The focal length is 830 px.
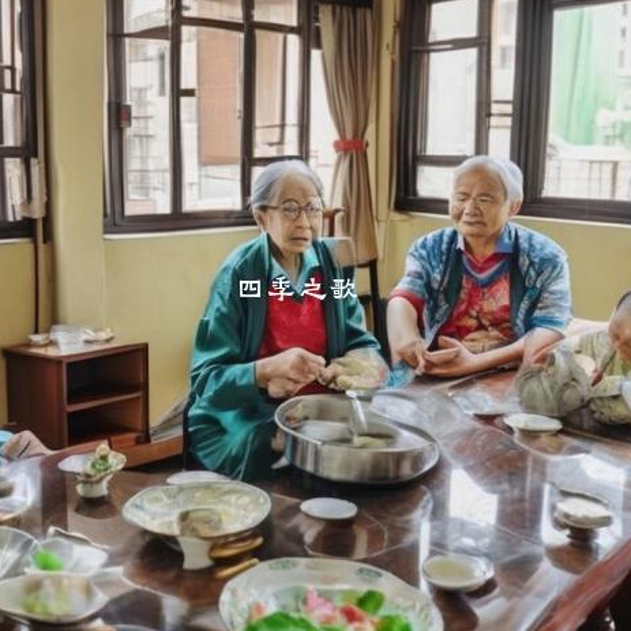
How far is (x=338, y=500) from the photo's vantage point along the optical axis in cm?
151

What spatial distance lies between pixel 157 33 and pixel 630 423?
296cm

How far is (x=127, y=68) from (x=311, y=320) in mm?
2229

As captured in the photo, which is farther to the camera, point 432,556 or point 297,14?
point 297,14

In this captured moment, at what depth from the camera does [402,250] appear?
512cm

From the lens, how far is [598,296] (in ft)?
14.0

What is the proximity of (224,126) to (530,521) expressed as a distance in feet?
10.9

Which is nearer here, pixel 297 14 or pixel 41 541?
pixel 41 541

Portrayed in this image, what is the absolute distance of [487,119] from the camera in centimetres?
470

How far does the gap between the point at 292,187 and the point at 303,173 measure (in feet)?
0.21

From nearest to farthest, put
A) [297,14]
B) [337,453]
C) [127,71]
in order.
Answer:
1. [337,453]
2. [127,71]
3. [297,14]

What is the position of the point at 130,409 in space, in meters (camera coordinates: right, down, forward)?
(-0.85, 0.43, 3.76)

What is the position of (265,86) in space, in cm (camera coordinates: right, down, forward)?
(-28, -127, 457)

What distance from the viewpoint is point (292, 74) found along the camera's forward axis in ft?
15.4

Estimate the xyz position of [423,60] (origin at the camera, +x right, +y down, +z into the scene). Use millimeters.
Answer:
(646, -1538, 5019)

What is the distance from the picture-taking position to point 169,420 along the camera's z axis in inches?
167

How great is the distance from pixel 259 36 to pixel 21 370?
2218 millimetres

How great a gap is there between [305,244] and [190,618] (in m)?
1.25

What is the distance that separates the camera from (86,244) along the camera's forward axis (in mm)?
3741

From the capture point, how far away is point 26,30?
11.6 ft

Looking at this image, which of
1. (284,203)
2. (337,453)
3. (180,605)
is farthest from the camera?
(284,203)

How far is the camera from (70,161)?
3.64 meters
